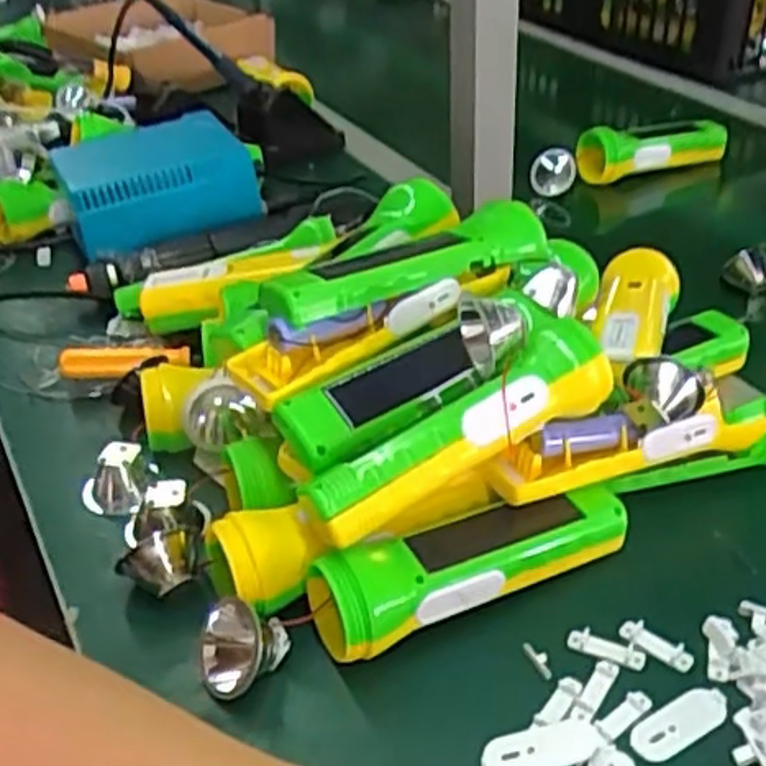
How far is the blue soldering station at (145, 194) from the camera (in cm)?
74.8
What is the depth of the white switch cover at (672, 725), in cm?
41.0
